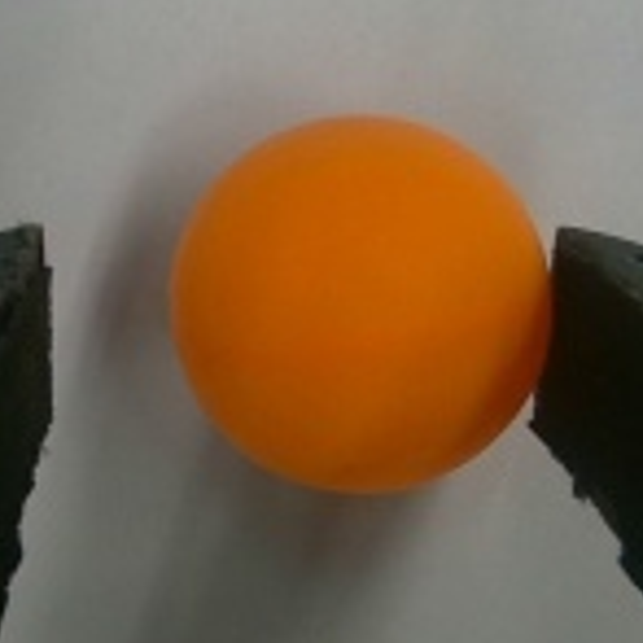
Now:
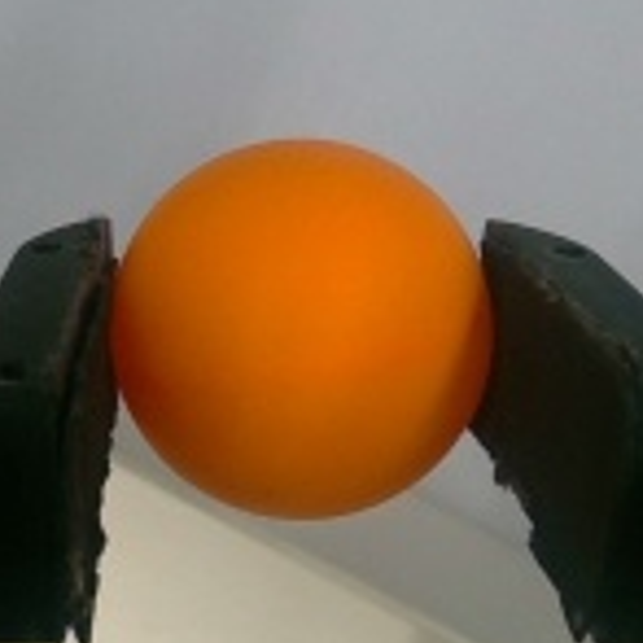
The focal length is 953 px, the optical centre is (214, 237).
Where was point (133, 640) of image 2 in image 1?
out of view
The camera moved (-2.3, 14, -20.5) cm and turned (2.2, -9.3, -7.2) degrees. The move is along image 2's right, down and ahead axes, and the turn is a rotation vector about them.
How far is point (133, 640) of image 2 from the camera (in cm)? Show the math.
Same point in image 1: out of view, so can't triangulate
Depth by eye: about 33.1 cm
